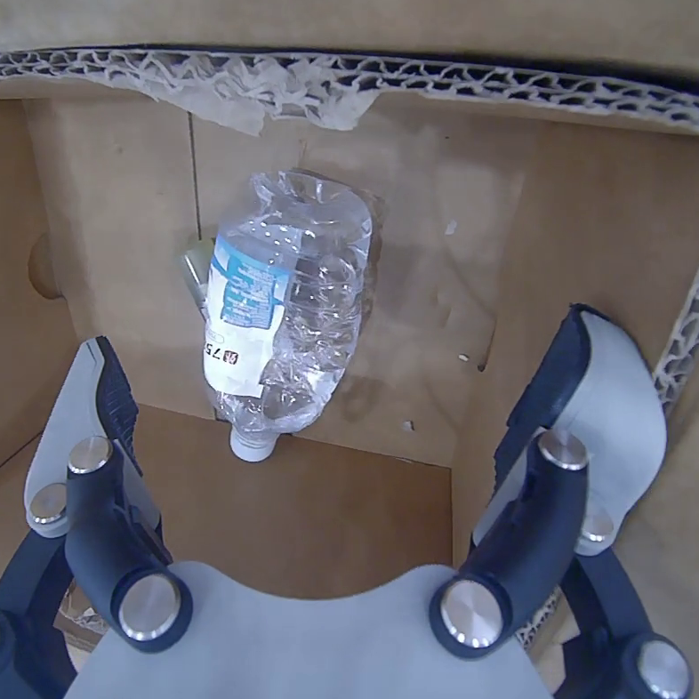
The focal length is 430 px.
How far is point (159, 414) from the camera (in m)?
0.325
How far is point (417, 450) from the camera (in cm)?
28.8
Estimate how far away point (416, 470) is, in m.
0.289
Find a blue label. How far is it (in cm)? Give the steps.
Pixel: (239, 309)
Edges: (225, 322), (255, 259)
Size in pixels = sqrt((255 - 225)^2 + (322 - 259)^2) = 70 px
Actual size ≈ 3.6 cm
Depth = focal length * actual size / size in pixels = 430 * 3.6 / 70 = 22.1 cm
